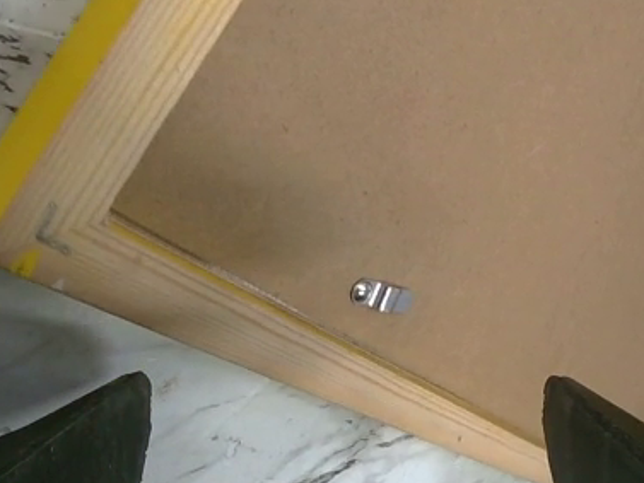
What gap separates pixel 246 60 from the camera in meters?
0.15

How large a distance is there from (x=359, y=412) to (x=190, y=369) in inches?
2.22

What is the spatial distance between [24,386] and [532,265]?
0.562ft

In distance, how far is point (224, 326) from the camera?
0.523ft

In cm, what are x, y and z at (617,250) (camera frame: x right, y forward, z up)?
(12.6, 27.7, -0.3)

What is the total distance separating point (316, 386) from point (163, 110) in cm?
8.9

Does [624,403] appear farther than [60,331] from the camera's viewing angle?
Yes

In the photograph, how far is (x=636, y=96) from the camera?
0.24 meters

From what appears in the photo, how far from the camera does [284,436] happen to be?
0.20 metres

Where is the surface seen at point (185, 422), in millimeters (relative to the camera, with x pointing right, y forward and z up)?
(-36, 177, -48)

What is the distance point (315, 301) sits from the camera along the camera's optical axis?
184 mm

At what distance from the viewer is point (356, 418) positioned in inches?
8.62

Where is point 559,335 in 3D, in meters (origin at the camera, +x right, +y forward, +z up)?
(0.099, 0.270, -0.039)

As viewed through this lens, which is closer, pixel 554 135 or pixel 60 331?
pixel 60 331

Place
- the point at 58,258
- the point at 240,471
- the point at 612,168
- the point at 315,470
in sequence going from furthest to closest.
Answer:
the point at 612,168 → the point at 315,470 → the point at 240,471 → the point at 58,258

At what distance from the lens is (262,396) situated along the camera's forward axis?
19.0 cm

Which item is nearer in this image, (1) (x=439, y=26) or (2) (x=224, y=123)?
(2) (x=224, y=123)

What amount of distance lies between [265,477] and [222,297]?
7.5cm

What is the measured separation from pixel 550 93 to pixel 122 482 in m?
0.17

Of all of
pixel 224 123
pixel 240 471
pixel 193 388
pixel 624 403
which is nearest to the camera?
pixel 224 123

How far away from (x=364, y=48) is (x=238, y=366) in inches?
3.47

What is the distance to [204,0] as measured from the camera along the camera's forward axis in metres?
0.13

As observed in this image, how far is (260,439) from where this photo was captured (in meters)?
0.20
